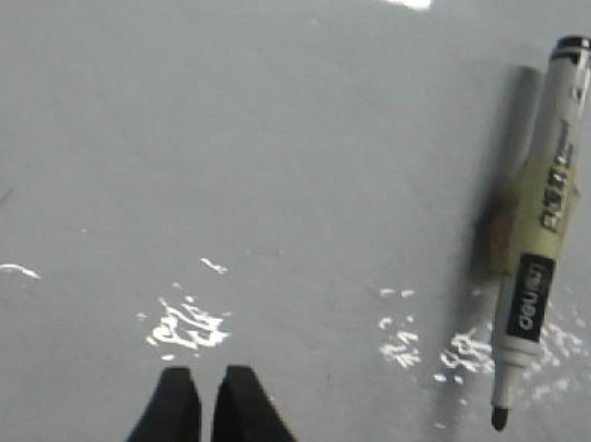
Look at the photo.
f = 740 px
[request] How broad is the marker, in mm?
[reply] About 16mm.
[request] Using depth, how far is the short thin dark scratch located at (8, 194) from the marker located at (543, 211), in mm?
[reply] I'd say 169mm.
[request] What's the biggest dimension of the marker, in mm?
[reply] Probably 133mm.
